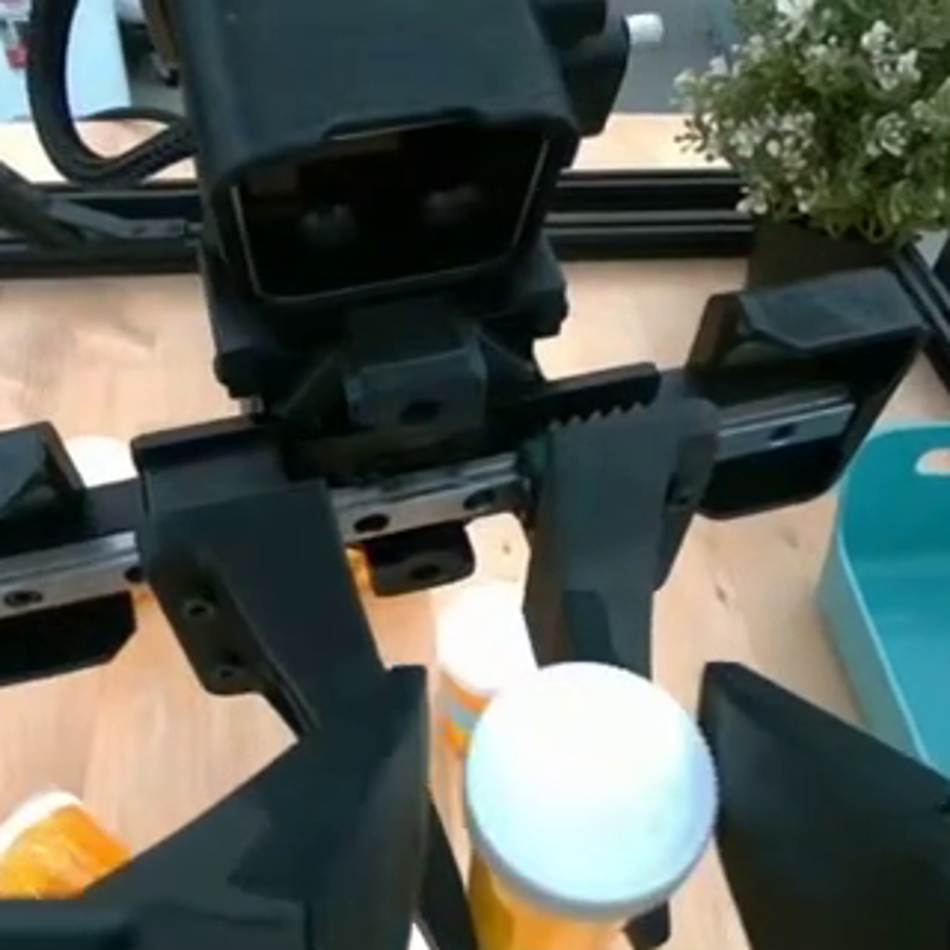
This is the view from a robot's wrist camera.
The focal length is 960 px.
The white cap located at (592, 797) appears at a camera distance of 9.5cm.
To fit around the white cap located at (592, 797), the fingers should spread 2.5cm.
